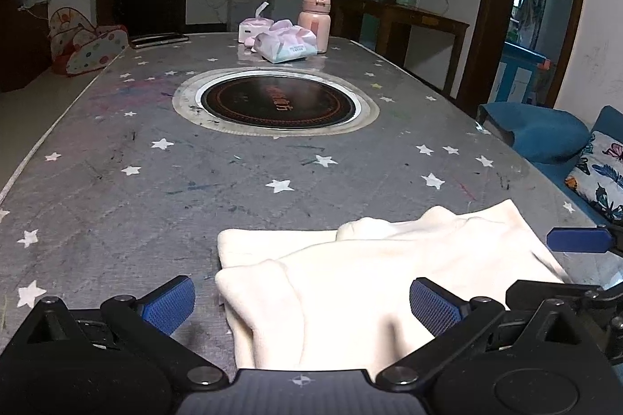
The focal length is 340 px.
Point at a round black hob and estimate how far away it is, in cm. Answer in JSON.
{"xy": [261, 101], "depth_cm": 48.6}
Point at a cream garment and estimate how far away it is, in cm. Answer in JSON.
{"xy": [309, 301], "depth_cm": 18.6}
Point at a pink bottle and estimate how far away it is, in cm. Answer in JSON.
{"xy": [314, 18], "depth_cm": 71.7}
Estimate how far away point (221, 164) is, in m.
0.33
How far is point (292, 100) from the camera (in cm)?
50.4
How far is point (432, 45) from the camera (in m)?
2.54
